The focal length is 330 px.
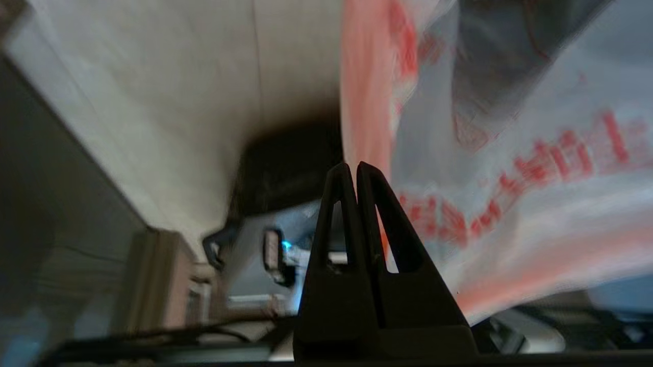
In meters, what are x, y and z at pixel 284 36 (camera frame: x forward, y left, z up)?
(0.513, 0.061, 0.232)

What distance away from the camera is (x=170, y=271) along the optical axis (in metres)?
0.944

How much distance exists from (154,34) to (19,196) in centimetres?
37.0

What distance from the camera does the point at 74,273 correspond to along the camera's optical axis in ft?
2.314

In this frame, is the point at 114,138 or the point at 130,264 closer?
the point at 114,138

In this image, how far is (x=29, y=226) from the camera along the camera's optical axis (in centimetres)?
59.8

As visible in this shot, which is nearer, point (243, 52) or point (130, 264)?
point (243, 52)

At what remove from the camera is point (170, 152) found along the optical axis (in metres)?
0.706

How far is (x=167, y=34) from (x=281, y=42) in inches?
6.68

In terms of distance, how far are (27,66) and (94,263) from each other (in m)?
0.436

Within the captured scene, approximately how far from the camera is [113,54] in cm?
51.8

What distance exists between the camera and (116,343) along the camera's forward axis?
326 mm

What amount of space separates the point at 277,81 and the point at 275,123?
9.9 centimetres

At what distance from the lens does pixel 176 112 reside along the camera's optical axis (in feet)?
2.031

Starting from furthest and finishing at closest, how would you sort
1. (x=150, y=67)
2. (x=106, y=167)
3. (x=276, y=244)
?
(x=106, y=167), (x=150, y=67), (x=276, y=244)

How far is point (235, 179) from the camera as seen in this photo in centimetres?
78.9

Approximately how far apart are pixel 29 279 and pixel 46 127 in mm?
277

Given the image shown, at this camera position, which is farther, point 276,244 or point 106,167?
point 106,167

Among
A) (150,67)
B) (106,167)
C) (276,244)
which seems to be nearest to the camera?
(276,244)

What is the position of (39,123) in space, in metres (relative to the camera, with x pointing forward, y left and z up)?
(0.576, 0.493, 0.110)

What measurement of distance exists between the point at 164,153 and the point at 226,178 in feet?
0.473

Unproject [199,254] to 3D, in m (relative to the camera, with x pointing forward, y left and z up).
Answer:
(1.122, 0.423, -0.225)

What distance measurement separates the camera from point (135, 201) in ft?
2.765
